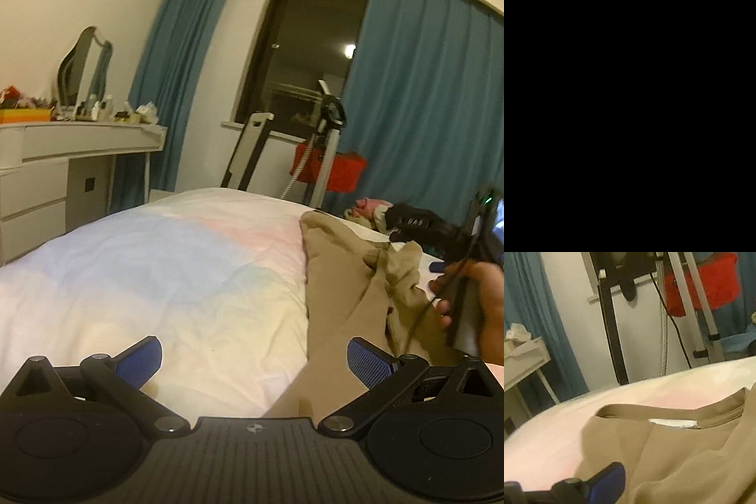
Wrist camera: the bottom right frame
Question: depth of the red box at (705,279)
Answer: ~0.99 m

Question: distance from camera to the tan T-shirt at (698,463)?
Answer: ~0.18 m

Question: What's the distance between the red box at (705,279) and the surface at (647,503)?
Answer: ~0.98 m

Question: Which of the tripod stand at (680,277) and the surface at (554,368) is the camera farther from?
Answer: The surface at (554,368)

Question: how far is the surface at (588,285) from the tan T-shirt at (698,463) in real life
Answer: ~1.57 m

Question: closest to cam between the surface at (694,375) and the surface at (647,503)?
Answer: The surface at (647,503)

